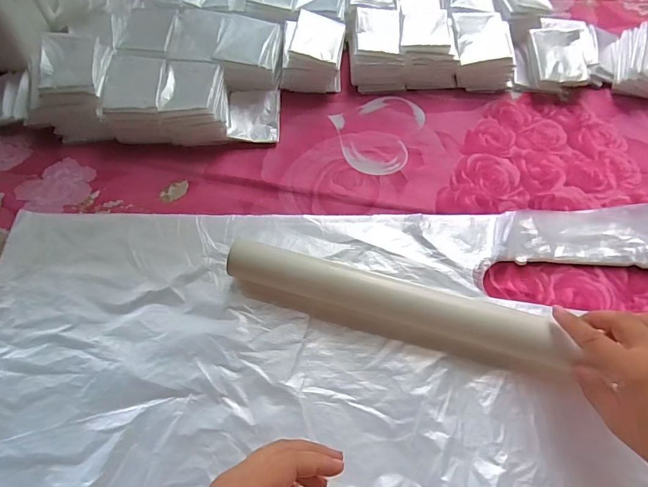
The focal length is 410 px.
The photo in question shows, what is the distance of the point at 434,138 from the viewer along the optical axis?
0.497m

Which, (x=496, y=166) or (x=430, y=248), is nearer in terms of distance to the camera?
(x=430, y=248)

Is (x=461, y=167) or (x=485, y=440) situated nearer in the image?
(x=485, y=440)

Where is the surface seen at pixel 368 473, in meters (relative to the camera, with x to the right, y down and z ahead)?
(0.036, 0.185, 0.330)

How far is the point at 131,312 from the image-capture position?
1.302 feet

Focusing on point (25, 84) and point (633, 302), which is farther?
point (25, 84)

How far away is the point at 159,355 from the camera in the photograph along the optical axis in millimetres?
377

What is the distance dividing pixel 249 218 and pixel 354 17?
315 millimetres

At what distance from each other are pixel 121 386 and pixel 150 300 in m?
0.082

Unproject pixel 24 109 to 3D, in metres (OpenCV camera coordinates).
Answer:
(-0.361, -0.162, 0.493)

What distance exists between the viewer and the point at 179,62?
1.617 ft

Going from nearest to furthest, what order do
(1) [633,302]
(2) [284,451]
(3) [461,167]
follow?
(2) [284,451] → (1) [633,302] → (3) [461,167]

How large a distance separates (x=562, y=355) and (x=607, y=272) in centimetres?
13.2

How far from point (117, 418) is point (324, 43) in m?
0.470

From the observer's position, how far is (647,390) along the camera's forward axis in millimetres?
267

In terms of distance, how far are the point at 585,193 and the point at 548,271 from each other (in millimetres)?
113

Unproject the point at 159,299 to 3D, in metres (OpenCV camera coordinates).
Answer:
(-0.161, 0.055, 0.400)

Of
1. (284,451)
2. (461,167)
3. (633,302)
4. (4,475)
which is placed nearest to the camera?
(284,451)

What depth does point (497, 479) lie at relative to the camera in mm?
319

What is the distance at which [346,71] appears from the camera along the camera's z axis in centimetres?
55.5

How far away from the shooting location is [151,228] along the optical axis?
0.434 meters

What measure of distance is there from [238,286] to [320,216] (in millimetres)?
114

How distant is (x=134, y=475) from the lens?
0.328 metres
